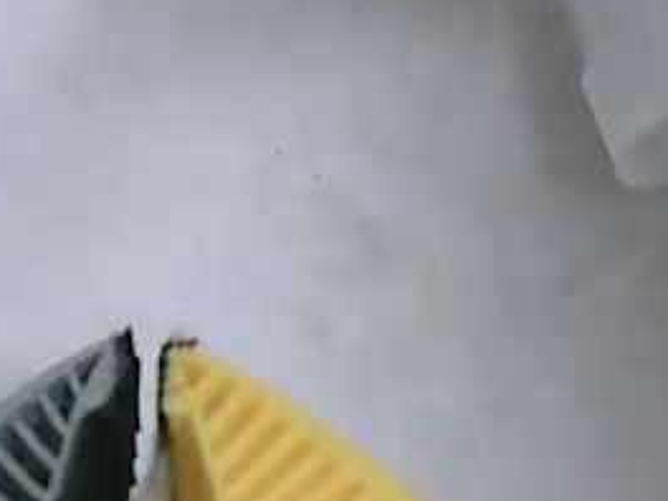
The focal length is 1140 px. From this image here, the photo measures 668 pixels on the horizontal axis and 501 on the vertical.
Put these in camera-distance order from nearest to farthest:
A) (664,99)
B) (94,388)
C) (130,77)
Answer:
1. (94,388)
2. (664,99)
3. (130,77)

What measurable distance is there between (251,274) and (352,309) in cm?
1.8

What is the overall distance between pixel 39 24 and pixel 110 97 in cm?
2.4

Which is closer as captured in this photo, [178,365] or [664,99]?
[178,365]

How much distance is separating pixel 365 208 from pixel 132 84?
0.050 metres

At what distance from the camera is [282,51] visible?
197mm

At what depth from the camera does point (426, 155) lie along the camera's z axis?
0.606 ft

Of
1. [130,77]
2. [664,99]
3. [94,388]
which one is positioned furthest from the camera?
[130,77]

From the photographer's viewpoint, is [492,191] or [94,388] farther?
[492,191]

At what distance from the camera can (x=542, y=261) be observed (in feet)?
0.575

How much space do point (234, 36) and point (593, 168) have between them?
65mm

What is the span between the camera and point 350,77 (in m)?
0.192

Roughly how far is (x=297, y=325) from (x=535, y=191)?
4.2 cm

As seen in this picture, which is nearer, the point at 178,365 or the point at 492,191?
the point at 178,365

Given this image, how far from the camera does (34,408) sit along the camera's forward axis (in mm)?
116

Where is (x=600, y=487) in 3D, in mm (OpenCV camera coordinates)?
(36, 32, 163)

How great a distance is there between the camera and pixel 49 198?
0.640 ft

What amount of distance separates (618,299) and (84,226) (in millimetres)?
86

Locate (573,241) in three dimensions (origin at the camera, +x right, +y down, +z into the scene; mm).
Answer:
(35, -1, 175)

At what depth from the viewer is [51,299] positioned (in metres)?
0.188

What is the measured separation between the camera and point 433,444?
16.9 cm

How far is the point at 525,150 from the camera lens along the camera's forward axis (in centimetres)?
18.2

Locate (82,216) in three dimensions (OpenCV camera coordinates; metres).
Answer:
(-0.043, -0.006, 0.193)
